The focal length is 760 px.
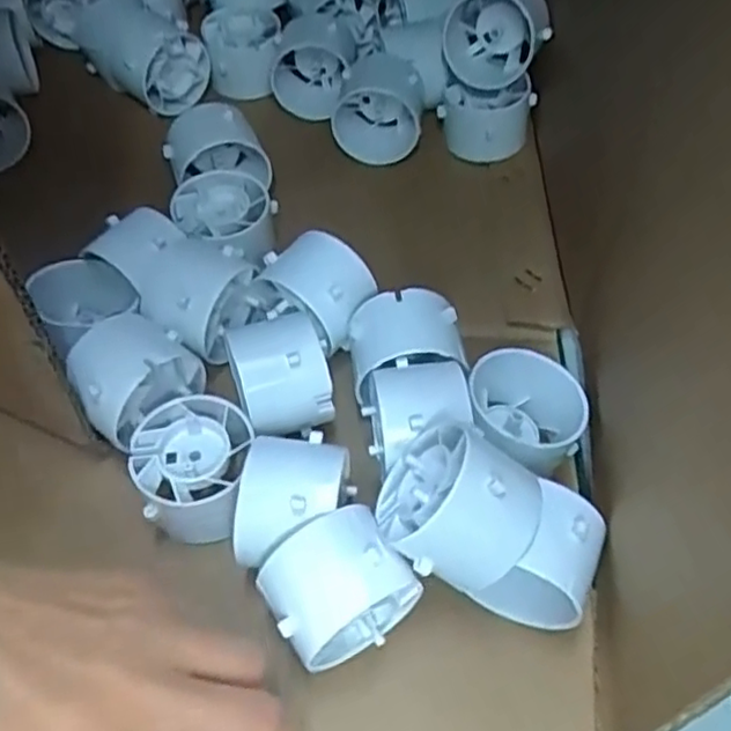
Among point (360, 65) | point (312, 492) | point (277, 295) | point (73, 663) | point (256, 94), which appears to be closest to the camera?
point (73, 663)

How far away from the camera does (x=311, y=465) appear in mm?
277

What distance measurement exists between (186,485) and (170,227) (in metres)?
0.12

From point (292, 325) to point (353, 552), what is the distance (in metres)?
0.11

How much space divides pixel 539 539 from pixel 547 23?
268 millimetres

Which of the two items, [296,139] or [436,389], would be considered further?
[296,139]

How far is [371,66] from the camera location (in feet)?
1.36

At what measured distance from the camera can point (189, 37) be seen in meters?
0.43

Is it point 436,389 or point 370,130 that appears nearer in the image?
point 436,389

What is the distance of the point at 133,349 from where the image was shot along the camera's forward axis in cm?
30.6

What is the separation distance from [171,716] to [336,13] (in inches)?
15.15

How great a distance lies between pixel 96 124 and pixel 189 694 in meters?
0.38

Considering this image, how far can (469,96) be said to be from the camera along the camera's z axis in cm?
41.6

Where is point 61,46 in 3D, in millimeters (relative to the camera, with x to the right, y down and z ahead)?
(-204, -214, 506)

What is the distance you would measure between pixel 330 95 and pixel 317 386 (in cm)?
23.7

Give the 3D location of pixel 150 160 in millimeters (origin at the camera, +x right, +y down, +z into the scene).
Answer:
(-144, -138, 506)

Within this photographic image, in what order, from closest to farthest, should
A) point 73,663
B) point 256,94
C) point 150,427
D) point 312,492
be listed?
point 73,663
point 312,492
point 150,427
point 256,94

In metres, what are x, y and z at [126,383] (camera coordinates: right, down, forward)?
(-0.094, 0.007, 0.298)

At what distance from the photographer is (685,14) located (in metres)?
0.40

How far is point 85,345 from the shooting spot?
303 millimetres

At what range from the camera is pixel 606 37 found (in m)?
0.41

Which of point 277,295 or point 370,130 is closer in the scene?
point 277,295

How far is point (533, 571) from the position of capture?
250 mm
